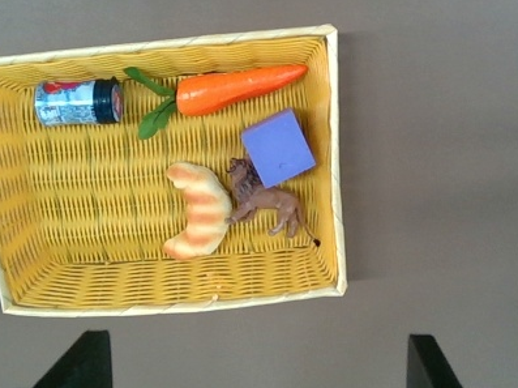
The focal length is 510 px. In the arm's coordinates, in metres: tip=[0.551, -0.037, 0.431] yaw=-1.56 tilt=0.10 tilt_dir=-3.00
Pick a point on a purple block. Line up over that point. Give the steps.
Purple block: pixel (275, 145)
Spot straight below the gripper: (279, 143)
Offset right in the image ≈ -0.003 m
Offset up in the image ≈ -0.002 m
Image right, in the arm's axes = (cos(yaw), sin(yaw)) = (cos(-1.56), sin(-1.56)) = (0.011, -1.000)
Image up, in the arm's axes = (-sin(yaw), cos(yaw)) = (1.000, 0.011)
Move = offset right × image right + offset up × image up = -0.003 × (0.011, -1.000) + (-0.002) × (1.000, 0.011) = (-0.002, 0.003) m
Target = tip + move = (0.551, -0.037) + (-0.002, 0.003) = (0.549, -0.034) m
Length of the move = √((-0.002)² + 0.003²) = 0.004 m
Lined up already (within 0.02 m)? 0.004 < 0.02, so yes
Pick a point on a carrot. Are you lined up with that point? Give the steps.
Carrot: pixel (204, 94)
Spot straight below the gripper: (279, 143)
Offset right in the image ≈ -0.077 m
Offset up in the image ≈ 0.050 m
Image right, in the arm's axes = (cos(yaw), sin(yaw)) = (cos(-1.56), sin(-1.56)) = (0.011, -1.000)
Image up, in the arm's axes = (-sin(yaw), cos(yaw)) = (1.000, 0.011)
Move = offset right × image right + offset up × image up = -0.077 × (0.011, -1.000) + 0.050 × (1.000, 0.011) = (0.049, 0.078) m
Target = tip + move = (0.551, -0.037) + (0.049, 0.078) = (0.600, 0.041) m
Length of the move = √(0.049² + 0.078²) = 0.092 m
Lined up (within 0.02 m)? 0.092 ≥ 0.02, so no
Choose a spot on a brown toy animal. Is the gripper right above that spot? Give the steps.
Brown toy animal: pixel (252, 197)
Spot straight below the gripper: (279, 143)
Offset right in the image ≈ -0.031 m
Offset up in the image ≈ -0.066 m
Image right, in the arm's axes = (cos(yaw), sin(yaw)) = (cos(-1.56), sin(-1.56)) = (0.011, -1.000)
Image up, in the arm's axes = (-sin(yaw), cos(yaw)) = (1.000, 0.011)
Move = offset right × image right + offset up × image up = -0.031 × (0.011, -1.000) + (-0.066) × (1.000, 0.011) = (-0.066, 0.030) m
Target = tip + move = (0.551, -0.037) + (-0.066, 0.030) = (0.485, -0.007) m
Length of the move = √((-0.066)² + 0.030²) = 0.072 m
Lined up (within 0.02 m)? 0.072 ≥ 0.02, so no
